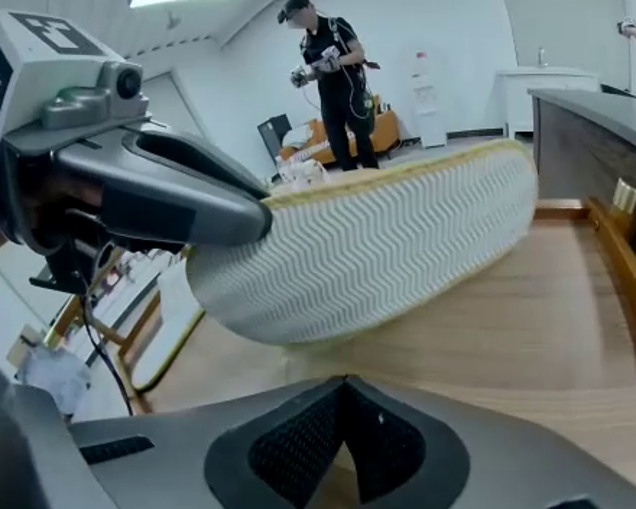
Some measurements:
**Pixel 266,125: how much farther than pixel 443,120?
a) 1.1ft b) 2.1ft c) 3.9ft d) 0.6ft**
c

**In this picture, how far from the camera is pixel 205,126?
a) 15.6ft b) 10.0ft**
b

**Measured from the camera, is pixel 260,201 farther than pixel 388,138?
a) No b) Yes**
a

